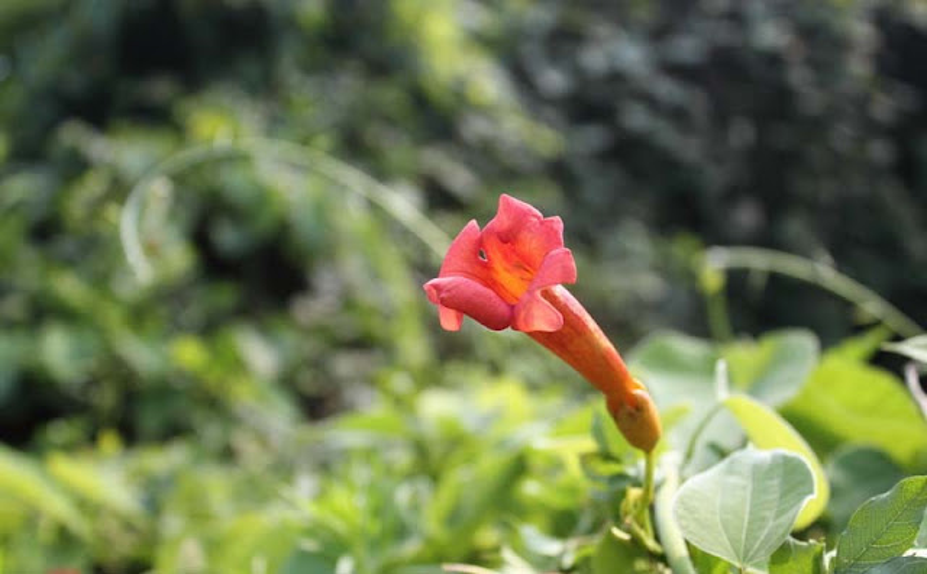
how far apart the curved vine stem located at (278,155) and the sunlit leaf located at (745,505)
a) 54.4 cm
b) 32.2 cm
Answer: b
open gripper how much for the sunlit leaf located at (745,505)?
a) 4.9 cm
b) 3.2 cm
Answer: b
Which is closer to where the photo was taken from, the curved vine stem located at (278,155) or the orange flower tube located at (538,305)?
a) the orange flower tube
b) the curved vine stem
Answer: a
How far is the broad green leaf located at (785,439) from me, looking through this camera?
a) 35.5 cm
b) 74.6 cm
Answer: a
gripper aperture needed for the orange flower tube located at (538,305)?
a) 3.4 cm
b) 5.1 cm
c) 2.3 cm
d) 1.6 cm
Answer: a
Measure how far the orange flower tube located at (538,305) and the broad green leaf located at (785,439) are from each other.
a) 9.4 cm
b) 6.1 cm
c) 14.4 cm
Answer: a
